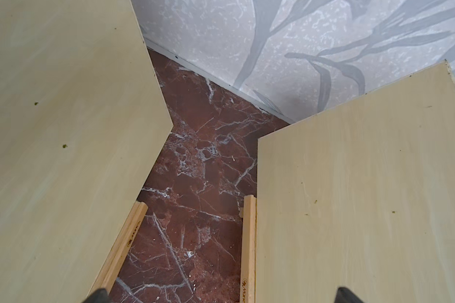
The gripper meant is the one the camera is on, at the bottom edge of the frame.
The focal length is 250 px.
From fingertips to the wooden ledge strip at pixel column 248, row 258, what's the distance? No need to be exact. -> approx. 30 centimeters
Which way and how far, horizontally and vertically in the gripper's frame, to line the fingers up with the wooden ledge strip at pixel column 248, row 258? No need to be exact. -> right by 4 centimeters / down by 21 centimeters
